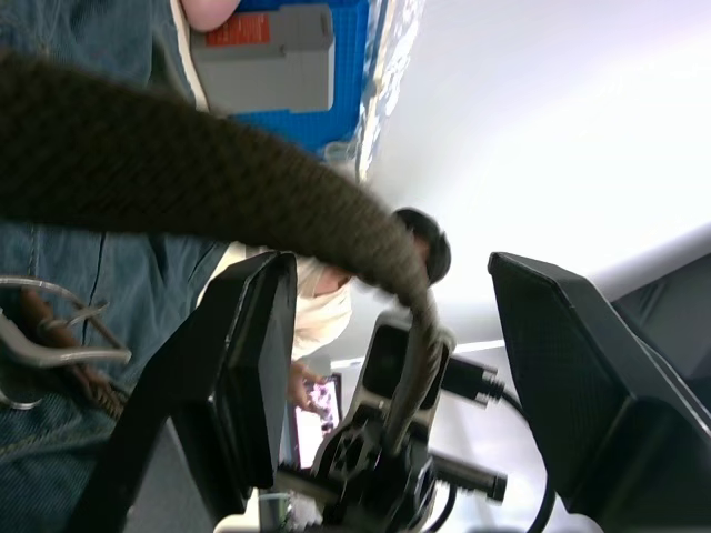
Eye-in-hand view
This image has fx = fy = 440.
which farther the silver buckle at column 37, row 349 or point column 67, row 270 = point column 67, row 270
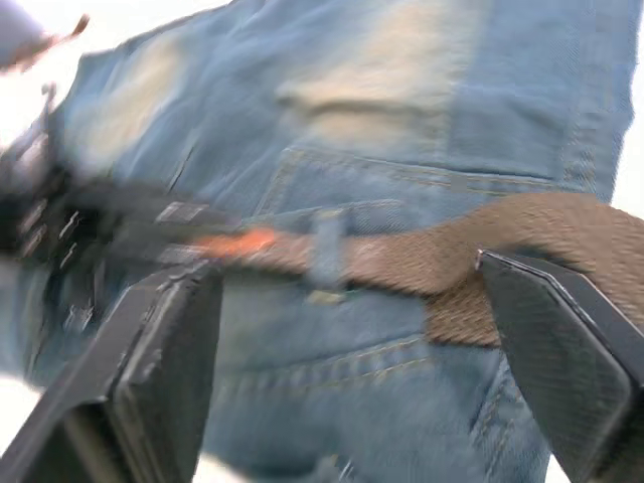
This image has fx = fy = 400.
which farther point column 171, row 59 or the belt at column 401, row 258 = point column 171, row 59
